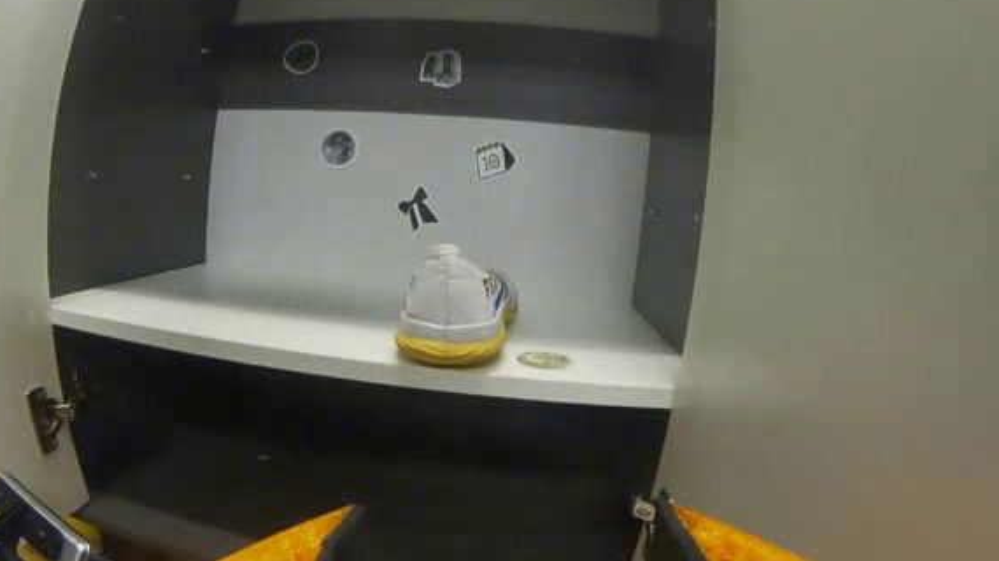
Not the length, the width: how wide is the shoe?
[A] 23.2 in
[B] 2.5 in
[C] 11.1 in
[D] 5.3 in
[B] 2.5 in
